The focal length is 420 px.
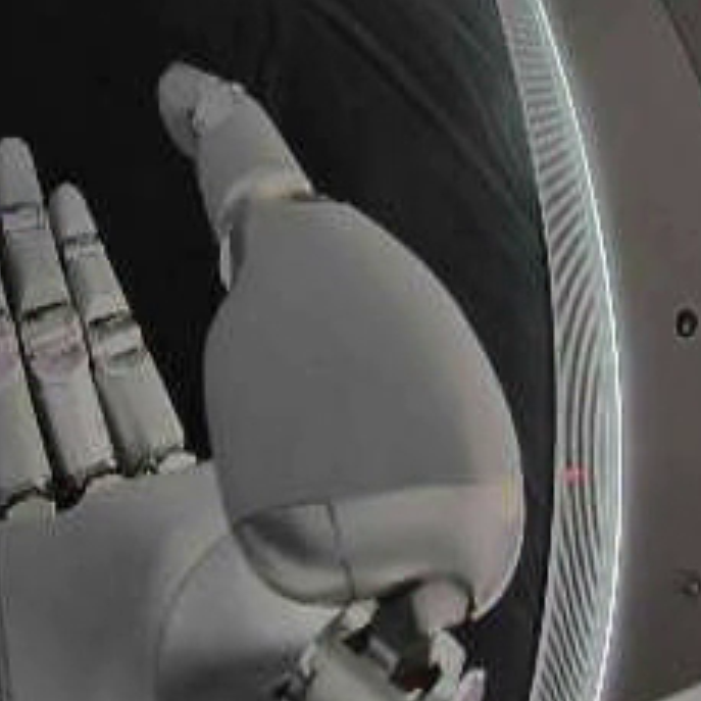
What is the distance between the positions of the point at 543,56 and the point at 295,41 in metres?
1.59

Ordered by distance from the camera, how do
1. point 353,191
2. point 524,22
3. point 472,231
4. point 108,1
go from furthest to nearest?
point 524,22 → point 472,231 → point 353,191 → point 108,1

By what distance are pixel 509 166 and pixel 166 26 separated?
1314 millimetres

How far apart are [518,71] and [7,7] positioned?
208.3 centimetres

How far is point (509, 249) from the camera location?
1.38 metres

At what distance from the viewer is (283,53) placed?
0.73m

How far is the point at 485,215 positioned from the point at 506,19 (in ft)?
3.97

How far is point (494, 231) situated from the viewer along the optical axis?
4.276ft

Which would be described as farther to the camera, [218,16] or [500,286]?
[500,286]

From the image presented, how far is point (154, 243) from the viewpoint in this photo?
51.0 cm

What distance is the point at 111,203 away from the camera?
46.4 cm

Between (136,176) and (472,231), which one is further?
(472,231)

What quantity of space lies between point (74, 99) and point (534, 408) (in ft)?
4.80

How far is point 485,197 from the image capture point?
1288 millimetres

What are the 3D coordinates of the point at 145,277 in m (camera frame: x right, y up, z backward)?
(-0.270, 0.073, -0.499)

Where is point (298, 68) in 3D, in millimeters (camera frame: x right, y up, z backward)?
(-84, 452, -754)

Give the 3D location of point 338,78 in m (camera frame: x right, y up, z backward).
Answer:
(-0.004, 0.475, -0.842)

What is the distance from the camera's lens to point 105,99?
457mm

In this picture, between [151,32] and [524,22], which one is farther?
[524,22]

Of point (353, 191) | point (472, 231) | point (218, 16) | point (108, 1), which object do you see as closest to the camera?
point (108, 1)

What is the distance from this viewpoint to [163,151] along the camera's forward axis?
0.52 metres

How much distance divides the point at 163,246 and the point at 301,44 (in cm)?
50.2

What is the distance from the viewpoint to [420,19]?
3.865 feet
